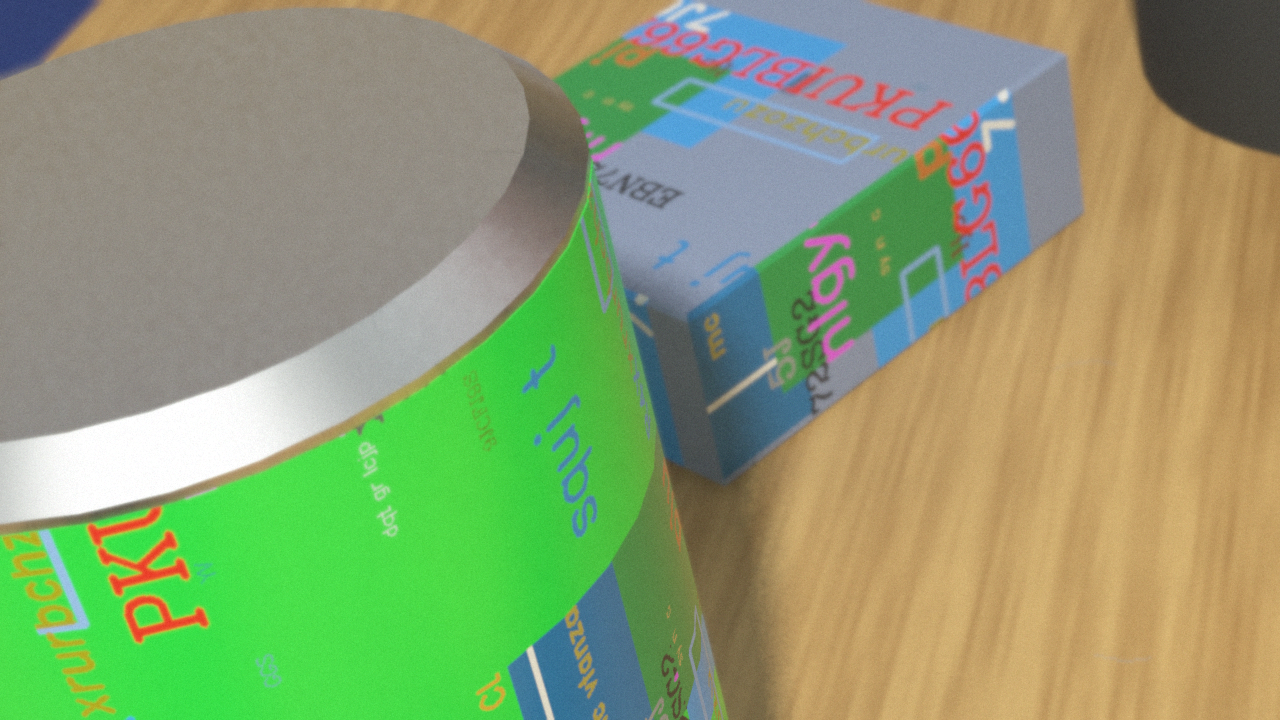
Prompt: dist the box near (810,198) to the surface at (215,416) in metres?
Response: 0.175 m

Prompt: dist the surface at (605,164) to the surface at (26,488) in metres?
Response: 0.193 m

Prompt: dist the surface at (817,141) to the surface at (408,718) in metres?
Response: 0.178 m

Prompt: dist the surface at (185,174) to the surface at (498,452) in metres?
Response: 0.038 m

Prompt: In terms of depth, which comes first from the camera: the surface at (215,416) or the surface at (185,174)?
Response: the surface at (215,416)

Prompt: Would you say the box near (810,198) or the surface at (408,718) is farther from the camera?
Response: the box near (810,198)

